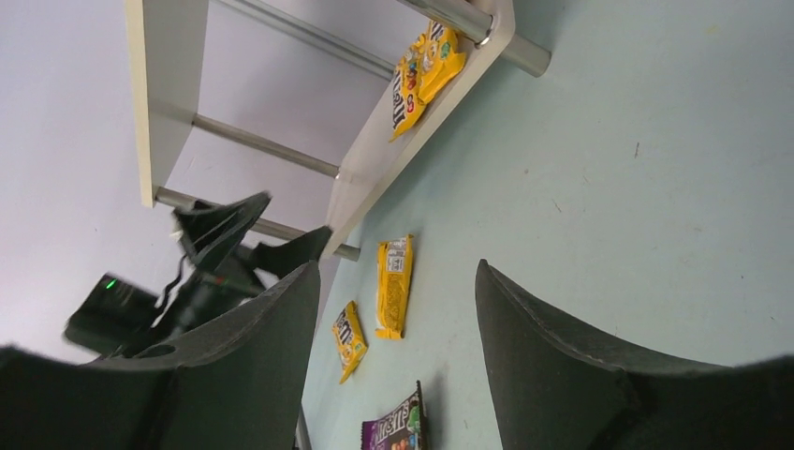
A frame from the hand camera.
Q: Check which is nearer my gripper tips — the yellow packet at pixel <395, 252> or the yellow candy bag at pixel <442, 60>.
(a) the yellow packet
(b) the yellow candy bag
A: b
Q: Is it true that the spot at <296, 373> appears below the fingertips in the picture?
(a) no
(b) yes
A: b
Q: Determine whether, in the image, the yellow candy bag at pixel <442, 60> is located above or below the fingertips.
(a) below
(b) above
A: b
